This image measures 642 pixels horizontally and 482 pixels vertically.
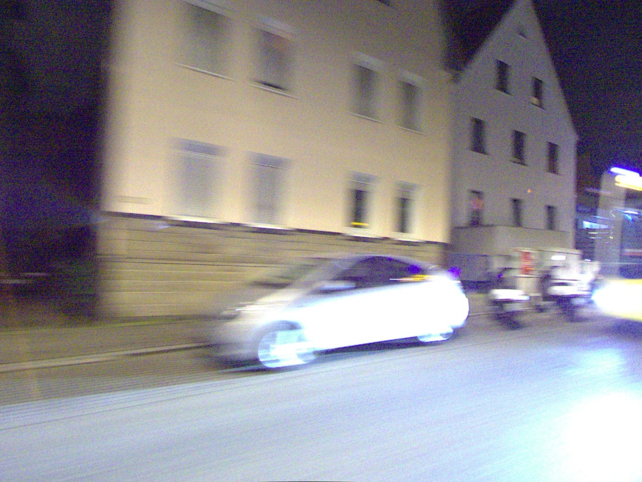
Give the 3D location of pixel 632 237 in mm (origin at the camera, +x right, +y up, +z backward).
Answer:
(6482, 71, -8429)

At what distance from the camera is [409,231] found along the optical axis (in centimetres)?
1190

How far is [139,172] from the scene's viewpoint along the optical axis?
24.9ft

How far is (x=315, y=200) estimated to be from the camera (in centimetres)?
980

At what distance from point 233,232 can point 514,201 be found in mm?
15489

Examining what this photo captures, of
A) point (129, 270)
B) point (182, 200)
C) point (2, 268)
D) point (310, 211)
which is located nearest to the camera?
point (129, 270)

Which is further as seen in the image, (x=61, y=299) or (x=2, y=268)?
(x=2, y=268)

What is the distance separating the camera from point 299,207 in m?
9.56

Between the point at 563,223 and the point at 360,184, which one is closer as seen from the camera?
the point at 360,184

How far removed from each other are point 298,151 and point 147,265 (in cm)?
427

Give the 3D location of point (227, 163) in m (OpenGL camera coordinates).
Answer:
(-2.04, 1.63, -8.54)

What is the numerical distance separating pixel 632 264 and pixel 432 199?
5323 millimetres

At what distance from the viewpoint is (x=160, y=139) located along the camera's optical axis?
25.7 ft

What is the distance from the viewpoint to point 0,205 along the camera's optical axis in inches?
576

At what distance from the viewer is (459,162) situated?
16.7 m

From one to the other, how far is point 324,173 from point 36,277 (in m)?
8.56

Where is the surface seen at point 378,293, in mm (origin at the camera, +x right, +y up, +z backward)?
(854, -737, -5877)

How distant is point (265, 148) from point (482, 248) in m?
9.87

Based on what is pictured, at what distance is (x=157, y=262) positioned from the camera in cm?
782

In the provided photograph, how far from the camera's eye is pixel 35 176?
20626mm

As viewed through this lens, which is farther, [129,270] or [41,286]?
[41,286]

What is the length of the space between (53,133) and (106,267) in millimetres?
17982

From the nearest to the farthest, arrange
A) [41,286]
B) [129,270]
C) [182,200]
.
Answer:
[129,270] < [182,200] < [41,286]
